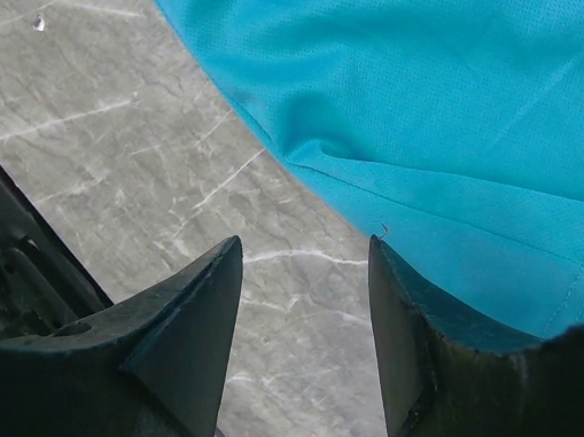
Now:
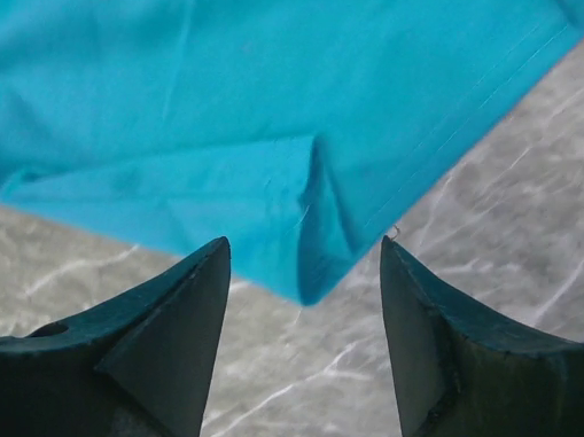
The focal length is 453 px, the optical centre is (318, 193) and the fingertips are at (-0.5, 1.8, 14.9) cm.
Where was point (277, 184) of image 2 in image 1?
out of view
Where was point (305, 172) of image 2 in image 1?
out of view
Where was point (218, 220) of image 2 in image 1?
[505, 268]
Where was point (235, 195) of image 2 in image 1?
[544, 249]
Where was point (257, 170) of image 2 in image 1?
out of view
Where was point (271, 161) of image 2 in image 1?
out of view
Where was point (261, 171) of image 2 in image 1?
out of view
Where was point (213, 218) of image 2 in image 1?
[502, 264]
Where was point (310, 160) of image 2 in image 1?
out of view
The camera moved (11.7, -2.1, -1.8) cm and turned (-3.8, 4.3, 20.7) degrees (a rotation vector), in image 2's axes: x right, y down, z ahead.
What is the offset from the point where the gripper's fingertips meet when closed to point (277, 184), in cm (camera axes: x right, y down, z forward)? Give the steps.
Same point in image 1: out of view, so can't triangulate
Depth by eye ≈ 20.9 cm
Right of the camera = (x − centre x) × depth / focal length = (277 − 318) × 20.9 / 453 = -1.9 cm
Down from the camera = (y − centre y) × depth / focal length = (184 − 193) × 20.9 / 453 = -0.4 cm
Offset = (right, down, depth) − fingertips = (-1.9, -0.4, 20.9) − (-0.5, 1.8, 14.9) = (-1.4, -2.2, 6.0) cm
Between the fingers? no
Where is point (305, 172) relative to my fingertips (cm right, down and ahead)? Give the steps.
Same point in image 1: out of view, so can't triangulate
Depth by eye ≈ 20.5 cm
Right of the camera = (x − centre x) × depth / focal length = (305 − 318) × 20.5 / 453 = -0.6 cm
Down from the camera = (y − centre y) × depth / focal length = (172 − 193) × 20.5 / 453 = -1.0 cm
Offset = (right, down, depth) − fingertips = (-0.6, -1.0, 20.5) − (-0.5, 1.8, 14.9) = (-0.1, -2.8, 5.6) cm
Between the fingers? no
